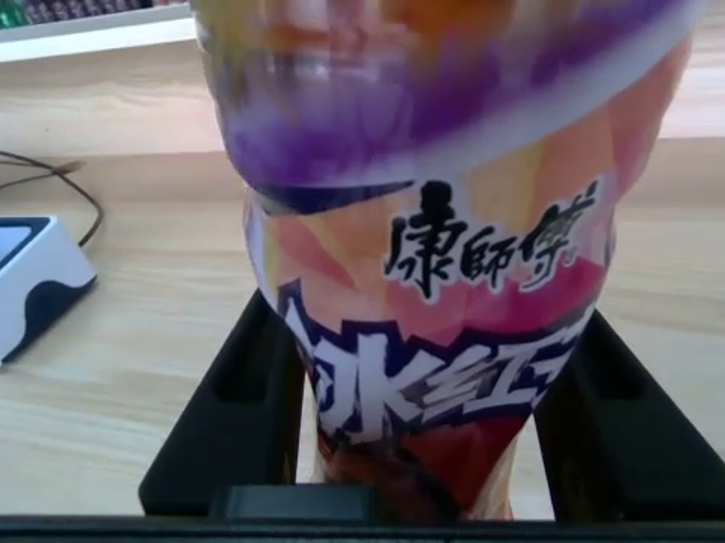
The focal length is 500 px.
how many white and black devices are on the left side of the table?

just one

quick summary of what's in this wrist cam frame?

A close-up of a drink bottle with a colorful Chinese label between black gripper fingers, over a light wood surface with a white and black device and a dark cable to the left.

Give me the direct distance from pixel x=109, y=216 to the bottle located at x=446, y=272. Give it in inches.

21.9 inches

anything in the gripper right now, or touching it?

a bottle with a colorful label, between the fingers

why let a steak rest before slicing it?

Resting helps the meat hold on to its juices when you cut it.

Please tell me the depth of the bottle located at x=446, y=272 as seen from the camera. Give it in inches.

2.5 inches

